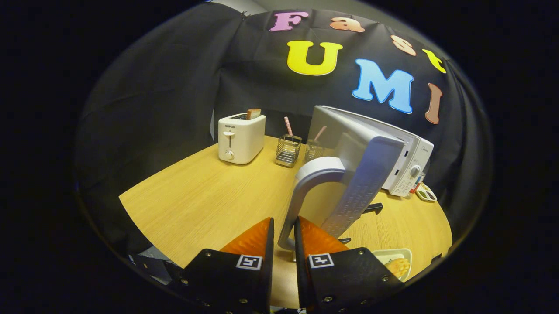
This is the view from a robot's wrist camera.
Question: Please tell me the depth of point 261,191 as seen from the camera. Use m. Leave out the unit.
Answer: 0.375

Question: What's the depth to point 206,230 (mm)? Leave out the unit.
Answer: 223

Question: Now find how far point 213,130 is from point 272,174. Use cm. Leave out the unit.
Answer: 71.3

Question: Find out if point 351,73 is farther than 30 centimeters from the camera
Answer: yep

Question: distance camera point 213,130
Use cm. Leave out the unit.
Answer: 91.0

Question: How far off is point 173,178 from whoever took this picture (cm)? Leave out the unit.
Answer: 33.8

